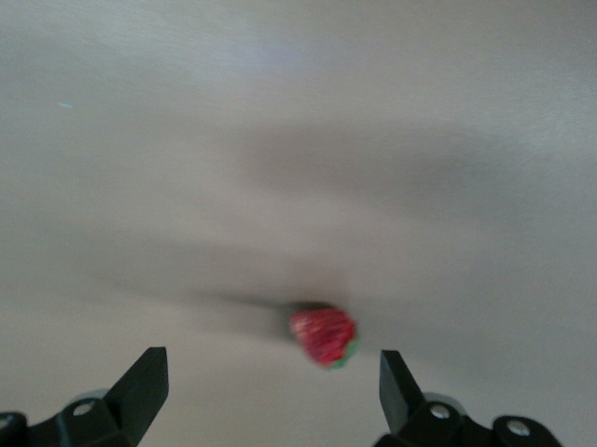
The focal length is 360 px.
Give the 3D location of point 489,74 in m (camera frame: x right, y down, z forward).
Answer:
(0.085, -0.069, 0.162)

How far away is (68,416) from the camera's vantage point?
0.101 meters

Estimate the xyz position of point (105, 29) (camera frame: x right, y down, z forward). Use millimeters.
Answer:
(-86, -86, 157)

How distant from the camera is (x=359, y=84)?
0.538 ft

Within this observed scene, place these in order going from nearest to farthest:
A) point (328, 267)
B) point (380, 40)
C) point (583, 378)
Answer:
1. point (380, 40)
2. point (328, 267)
3. point (583, 378)

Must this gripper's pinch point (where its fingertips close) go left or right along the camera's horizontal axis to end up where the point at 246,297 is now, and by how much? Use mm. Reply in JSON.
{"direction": "left", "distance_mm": 19}

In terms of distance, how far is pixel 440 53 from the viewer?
0.159m

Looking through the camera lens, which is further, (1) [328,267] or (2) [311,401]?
(2) [311,401]

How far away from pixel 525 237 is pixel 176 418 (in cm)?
23.6

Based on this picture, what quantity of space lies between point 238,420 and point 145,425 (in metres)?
0.120

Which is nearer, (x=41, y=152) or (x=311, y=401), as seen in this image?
(x=41, y=152)

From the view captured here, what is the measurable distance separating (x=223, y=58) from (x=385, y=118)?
7.9 cm

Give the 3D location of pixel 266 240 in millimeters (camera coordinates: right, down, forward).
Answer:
(-18, 8, 190)

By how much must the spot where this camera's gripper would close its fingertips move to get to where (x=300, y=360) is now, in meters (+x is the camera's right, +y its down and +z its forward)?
(0.011, 0.022, 0.053)

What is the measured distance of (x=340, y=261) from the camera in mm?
194

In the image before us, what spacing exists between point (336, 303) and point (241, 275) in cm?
5.5

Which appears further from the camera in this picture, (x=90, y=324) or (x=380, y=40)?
(x=90, y=324)

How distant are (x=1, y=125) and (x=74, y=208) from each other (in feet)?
0.161

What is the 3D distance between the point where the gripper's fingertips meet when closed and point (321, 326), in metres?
0.034

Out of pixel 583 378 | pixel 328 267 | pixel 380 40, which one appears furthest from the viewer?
pixel 583 378

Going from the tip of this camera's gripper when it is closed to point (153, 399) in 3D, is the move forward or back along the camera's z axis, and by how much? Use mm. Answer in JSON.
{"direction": "back", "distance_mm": 29}

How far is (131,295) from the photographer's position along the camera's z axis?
0.202 m

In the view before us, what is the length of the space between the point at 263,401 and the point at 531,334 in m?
0.166

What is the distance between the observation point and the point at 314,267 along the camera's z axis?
196 millimetres

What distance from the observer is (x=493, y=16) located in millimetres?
154

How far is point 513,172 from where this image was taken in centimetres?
17.7

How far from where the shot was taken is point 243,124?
0.559 ft
